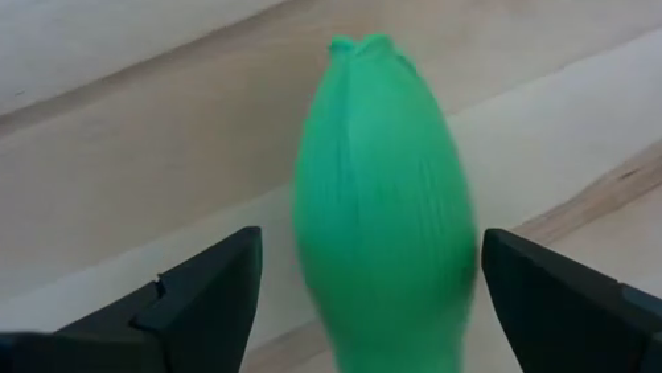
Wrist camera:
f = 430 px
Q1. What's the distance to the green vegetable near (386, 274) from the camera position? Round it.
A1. 0.11 metres

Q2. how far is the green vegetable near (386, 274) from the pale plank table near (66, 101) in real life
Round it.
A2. 0.11 metres

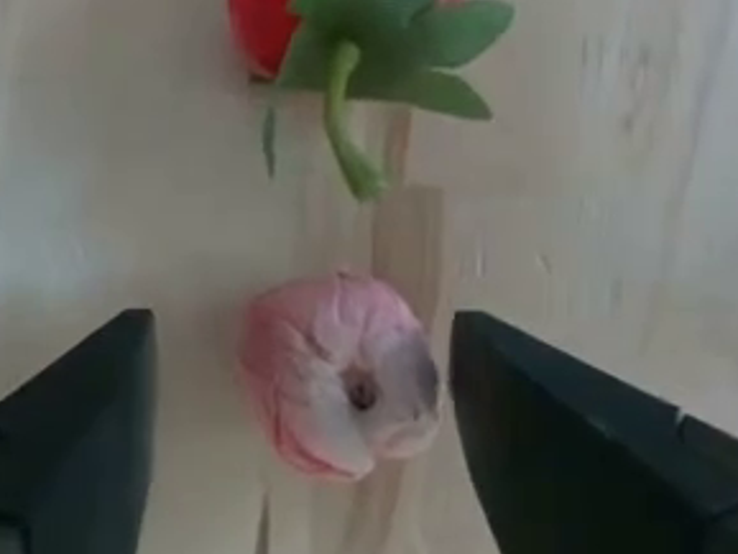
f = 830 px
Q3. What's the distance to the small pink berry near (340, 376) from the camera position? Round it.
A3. 0.10 metres

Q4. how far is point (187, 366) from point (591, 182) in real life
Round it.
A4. 0.07 metres

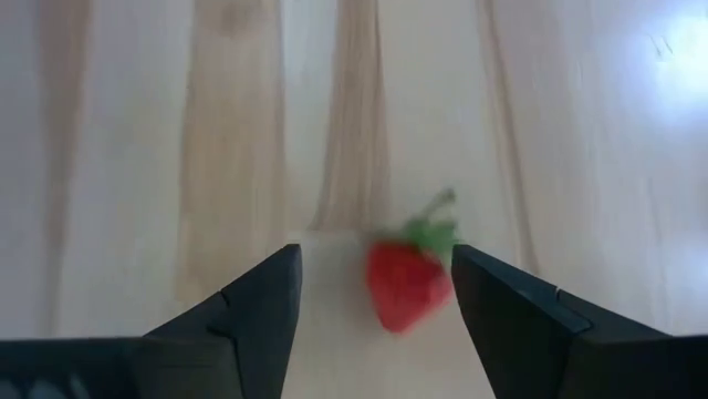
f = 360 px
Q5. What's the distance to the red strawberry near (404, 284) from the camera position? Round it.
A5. 0.13 metres

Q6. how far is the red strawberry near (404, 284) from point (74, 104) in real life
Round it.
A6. 0.16 metres

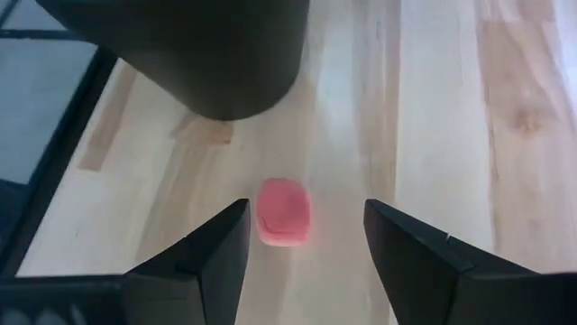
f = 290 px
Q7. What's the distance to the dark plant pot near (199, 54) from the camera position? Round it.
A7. 0.12 metres

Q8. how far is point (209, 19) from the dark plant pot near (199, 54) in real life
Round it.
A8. 0.02 metres

